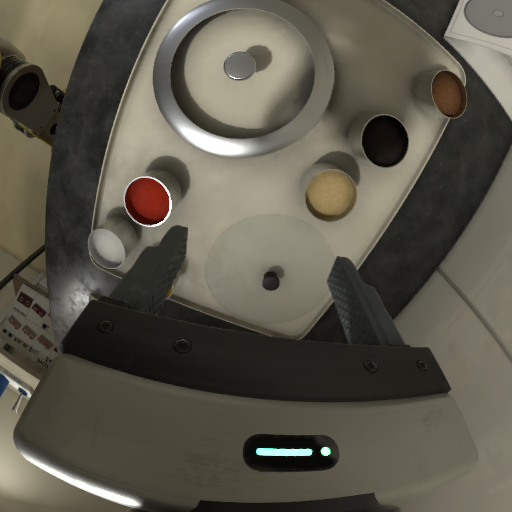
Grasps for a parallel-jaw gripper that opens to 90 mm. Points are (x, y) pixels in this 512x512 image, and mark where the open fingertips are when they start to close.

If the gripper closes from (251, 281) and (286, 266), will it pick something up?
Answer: Yes

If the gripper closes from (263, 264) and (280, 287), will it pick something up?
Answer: Yes

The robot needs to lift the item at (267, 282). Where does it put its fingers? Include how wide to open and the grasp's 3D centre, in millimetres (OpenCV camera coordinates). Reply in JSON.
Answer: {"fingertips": [[255, 277], [287, 276]], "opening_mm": 44, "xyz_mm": [21, 29, 352]}

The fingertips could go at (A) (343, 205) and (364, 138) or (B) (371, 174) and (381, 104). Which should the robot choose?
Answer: B

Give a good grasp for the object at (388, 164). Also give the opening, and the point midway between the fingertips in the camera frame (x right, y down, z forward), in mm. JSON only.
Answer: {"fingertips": [[368, 172], [376, 105]], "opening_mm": 82, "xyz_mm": [136, -135, 253]}

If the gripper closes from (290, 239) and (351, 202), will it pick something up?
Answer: No

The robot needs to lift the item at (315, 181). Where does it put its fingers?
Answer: [[299, 211], [349, 165]]

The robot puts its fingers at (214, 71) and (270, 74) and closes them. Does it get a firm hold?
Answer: Yes

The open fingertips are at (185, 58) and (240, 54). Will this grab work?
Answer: No

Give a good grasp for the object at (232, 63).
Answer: [[218, 80], [265, 64]]

